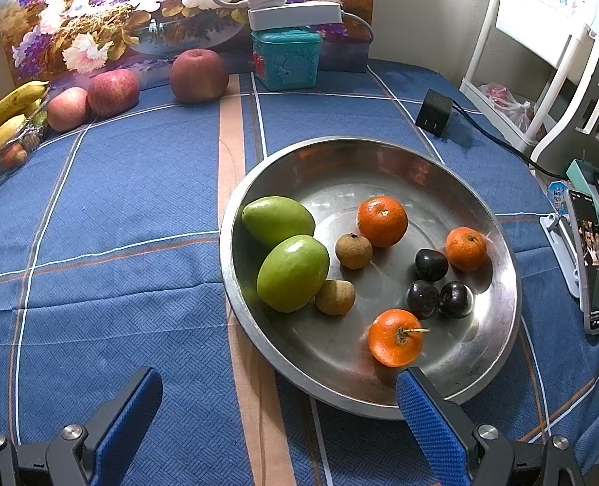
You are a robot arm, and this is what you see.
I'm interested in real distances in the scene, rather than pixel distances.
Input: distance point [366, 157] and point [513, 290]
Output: 17.3 cm.
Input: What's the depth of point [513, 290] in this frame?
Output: 18.8 cm.
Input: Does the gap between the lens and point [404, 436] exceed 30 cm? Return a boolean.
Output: False
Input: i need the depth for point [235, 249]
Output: 18.9 cm.
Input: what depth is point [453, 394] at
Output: 14.4 cm.
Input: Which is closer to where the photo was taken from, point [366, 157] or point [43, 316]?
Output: Point [43, 316].
